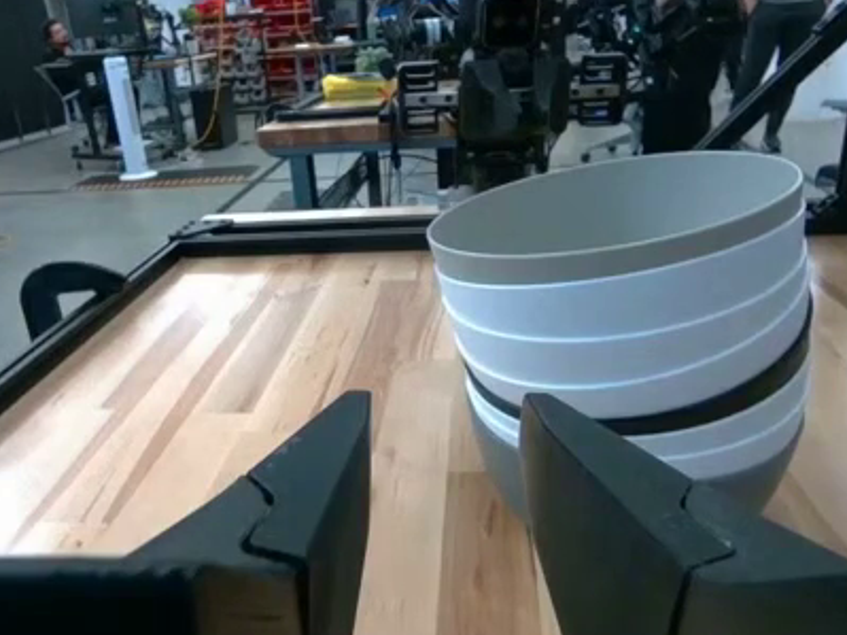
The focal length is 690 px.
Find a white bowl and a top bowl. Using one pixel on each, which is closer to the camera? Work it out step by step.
White bowl: at (648, 300), depth ≈ 23.2 cm
Top bowl: at (629, 215), depth ≈ 36.3 cm
Comparison: 23.2 < 36.3
Answer: white bowl
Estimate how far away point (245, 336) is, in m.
0.57
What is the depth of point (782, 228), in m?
0.24
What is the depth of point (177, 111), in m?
5.00
